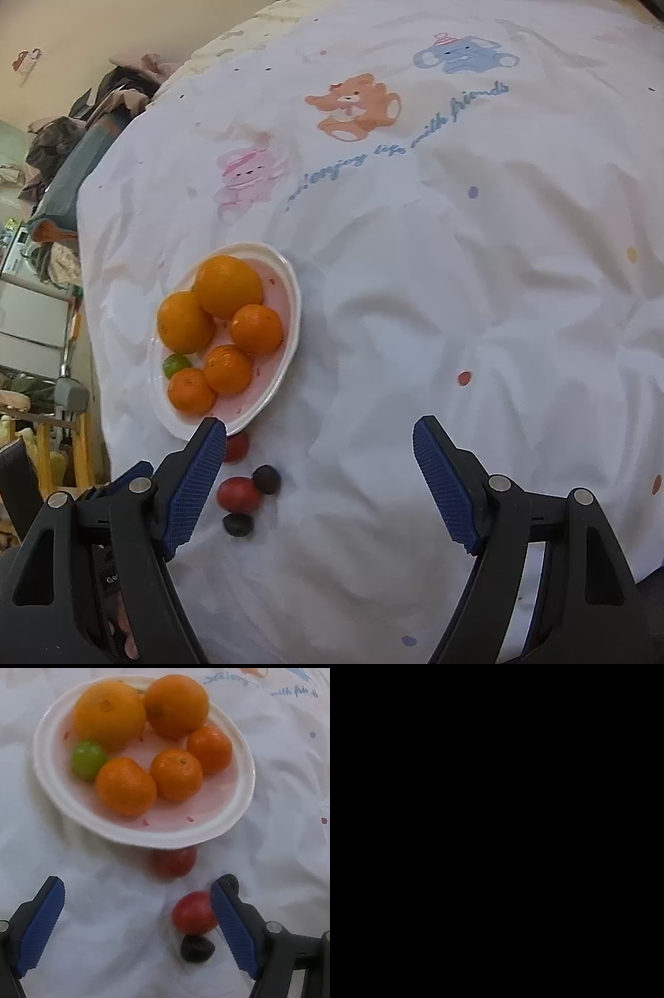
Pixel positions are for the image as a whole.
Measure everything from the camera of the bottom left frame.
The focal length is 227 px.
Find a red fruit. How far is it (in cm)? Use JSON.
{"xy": [174, 862], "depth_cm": 15.4}
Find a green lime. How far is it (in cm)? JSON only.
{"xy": [88, 759], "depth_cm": 16.4}
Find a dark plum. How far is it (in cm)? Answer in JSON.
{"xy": [196, 948], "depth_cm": 13.0}
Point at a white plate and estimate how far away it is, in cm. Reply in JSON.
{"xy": [240, 802], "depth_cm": 17.3}
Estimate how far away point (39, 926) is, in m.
0.079
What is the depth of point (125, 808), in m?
0.153
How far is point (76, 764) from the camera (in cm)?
16.6
